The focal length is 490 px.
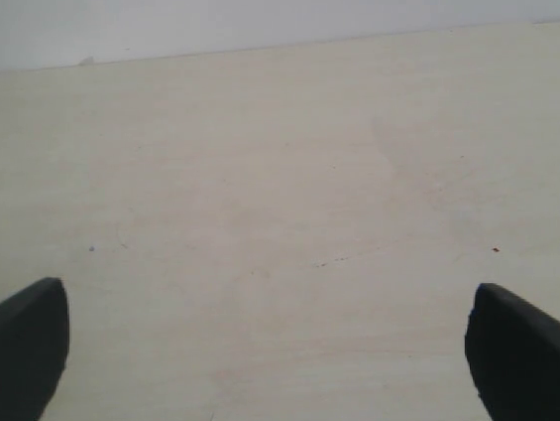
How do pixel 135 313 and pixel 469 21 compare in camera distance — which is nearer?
pixel 135 313

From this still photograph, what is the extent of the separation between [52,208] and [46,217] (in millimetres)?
13

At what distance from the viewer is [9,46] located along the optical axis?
2.042 feet

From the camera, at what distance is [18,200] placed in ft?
1.383

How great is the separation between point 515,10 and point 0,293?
66.4 centimetres

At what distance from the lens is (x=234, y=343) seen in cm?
29.3

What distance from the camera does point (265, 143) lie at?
460 mm

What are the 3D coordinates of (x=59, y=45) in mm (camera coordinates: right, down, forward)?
(-285, -214, 626)

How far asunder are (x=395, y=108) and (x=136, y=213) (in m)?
0.274

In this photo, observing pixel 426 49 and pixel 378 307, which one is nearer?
pixel 378 307

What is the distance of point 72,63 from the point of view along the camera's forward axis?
0.643 meters

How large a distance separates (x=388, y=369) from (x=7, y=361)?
22.5 cm

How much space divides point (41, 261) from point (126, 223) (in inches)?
2.54

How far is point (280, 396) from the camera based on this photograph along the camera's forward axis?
0.266 meters

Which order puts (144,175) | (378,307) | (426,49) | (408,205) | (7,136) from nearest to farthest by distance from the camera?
(378,307)
(408,205)
(144,175)
(7,136)
(426,49)

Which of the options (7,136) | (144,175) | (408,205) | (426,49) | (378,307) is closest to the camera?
(378,307)

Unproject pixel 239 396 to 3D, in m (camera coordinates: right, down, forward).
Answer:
(-0.022, 0.098, 0.268)

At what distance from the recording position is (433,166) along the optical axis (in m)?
0.412

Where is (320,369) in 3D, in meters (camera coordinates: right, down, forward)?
(0.022, 0.087, 0.276)

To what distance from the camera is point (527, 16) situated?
0.640 meters

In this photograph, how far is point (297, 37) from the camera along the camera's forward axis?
0.641 m

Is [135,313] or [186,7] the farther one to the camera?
[186,7]

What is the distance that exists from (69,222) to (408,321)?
26.8 cm
